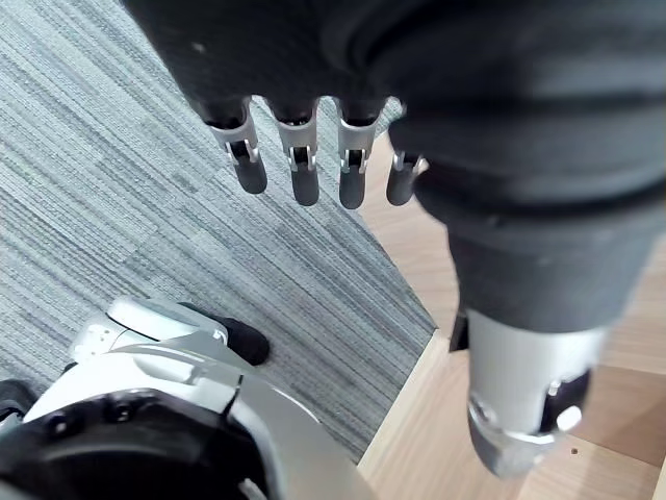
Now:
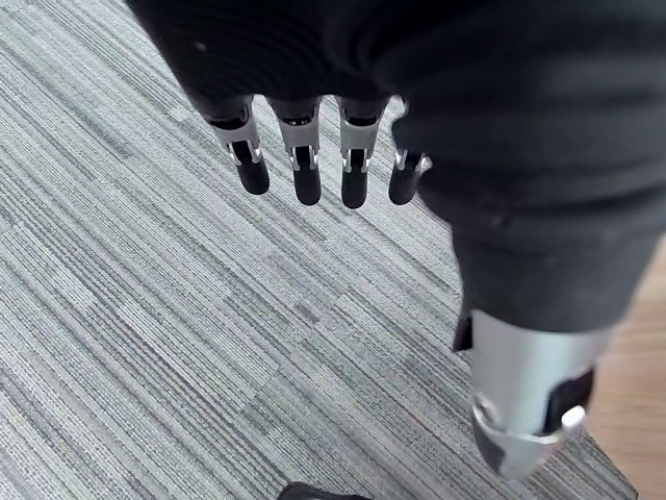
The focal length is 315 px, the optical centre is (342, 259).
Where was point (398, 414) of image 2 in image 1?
[267, 267]
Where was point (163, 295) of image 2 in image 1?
[29, 155]
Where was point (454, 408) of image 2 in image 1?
[313, 264]
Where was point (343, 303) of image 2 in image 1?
[222, 176]
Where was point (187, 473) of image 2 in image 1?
[76, 307]
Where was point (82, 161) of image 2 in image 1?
out of view
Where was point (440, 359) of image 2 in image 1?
[307, 229]
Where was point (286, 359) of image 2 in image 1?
[165, 222]
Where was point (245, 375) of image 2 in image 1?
[124, 233]
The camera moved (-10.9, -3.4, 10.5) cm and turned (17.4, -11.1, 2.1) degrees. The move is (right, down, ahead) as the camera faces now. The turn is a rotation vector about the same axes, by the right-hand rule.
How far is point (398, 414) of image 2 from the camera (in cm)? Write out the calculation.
In image 1: (267, 267)
Lens distortion: small
Corrected for the turn = (267, 267) rotated by (-17.4, 11.1, -2.1) degrees = (330, 367)
Disparity in x = 330 - 398 = -68 px
Pixels from centre = 330 - 342 = -12 px
Depth = (focal length · move right - pixels from centre · move ahead) / disparity = (315 · (-10.9) - (-12) · 10.5) / (-68) = (-3433.5 - (-126)) / (-68) = -3307.5 / (-68) = 48.6 cm
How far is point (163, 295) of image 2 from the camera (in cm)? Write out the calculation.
In image 1: (29, 155)
Lens distortion: small
Corrected for the turn = (29, 155) rotated by (-17.4, 11.1, -2.1) degrees = (140, 270)
Disparity in y = 270 - 295 = -25 px
Pixels from centre = 270 - 259 = 11 px
Depth = (focal length · move down - pixels from centre · move ahead) / disparity = (315 · (-3.4) - 11 · 10.5) / (-25) = (-1071 - 115.5) / (-25) = -1186.5 / (-25) = 47.5 cm
